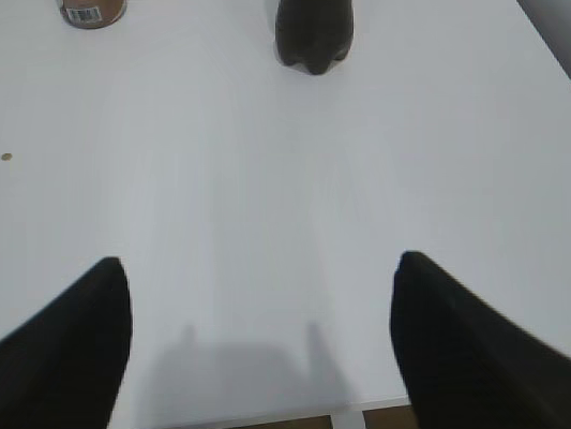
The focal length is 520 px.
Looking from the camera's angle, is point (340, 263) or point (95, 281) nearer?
point (95, 281)

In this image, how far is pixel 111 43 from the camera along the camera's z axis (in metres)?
0.411

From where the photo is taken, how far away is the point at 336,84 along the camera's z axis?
0.386 metres

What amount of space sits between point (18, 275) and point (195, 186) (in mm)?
113

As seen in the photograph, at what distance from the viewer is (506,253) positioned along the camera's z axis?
1.020 ft

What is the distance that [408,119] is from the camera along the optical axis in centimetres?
36.7

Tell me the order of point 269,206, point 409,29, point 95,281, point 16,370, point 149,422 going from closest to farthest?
point 16,370, point 95,281, point 149,422, point 269,206, point 409,29

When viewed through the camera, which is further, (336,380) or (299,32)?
(299,32)

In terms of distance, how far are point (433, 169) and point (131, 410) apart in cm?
22.6

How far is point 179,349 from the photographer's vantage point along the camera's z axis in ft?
0.906

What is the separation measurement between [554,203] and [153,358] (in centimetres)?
25.3

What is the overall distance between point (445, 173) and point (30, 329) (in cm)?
29.6

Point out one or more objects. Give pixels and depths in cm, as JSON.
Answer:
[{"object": "dark bottle", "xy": [317, 6], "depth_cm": 34.3}]

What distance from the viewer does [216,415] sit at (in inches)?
10.18

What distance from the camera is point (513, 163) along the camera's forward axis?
34.7 centimetres

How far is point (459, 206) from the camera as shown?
32.8cm

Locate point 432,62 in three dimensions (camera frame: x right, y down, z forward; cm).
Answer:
(11.2, -11.6, 40.0)

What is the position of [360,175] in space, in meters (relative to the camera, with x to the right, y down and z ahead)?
(0.048, -0.025, 0.340)
